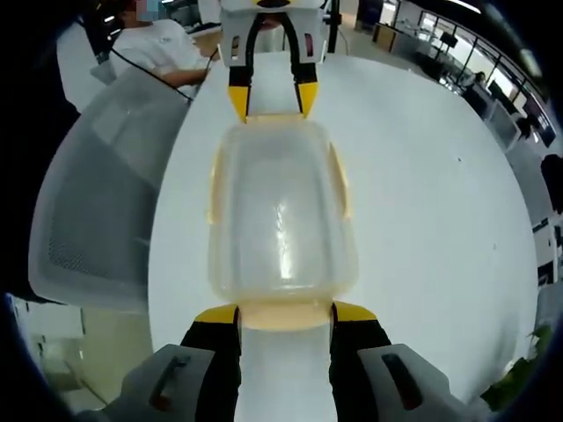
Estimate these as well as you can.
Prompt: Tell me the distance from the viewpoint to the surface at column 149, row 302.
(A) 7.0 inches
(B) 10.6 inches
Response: (A) 7.0 inches

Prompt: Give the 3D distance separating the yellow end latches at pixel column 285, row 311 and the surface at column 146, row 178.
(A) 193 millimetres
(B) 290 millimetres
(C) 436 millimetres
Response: (B) 290 millimetres

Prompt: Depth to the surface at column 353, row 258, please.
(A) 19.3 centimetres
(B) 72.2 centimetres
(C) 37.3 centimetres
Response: (A) 19.3 centimetres

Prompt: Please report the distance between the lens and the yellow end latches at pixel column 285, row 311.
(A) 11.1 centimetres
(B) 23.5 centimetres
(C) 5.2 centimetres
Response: (A) 11.1 centimetres

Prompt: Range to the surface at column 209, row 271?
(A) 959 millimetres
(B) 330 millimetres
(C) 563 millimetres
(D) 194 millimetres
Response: (D) 194 millimetres

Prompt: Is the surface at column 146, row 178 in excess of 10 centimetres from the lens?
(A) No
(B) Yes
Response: (B) Yes

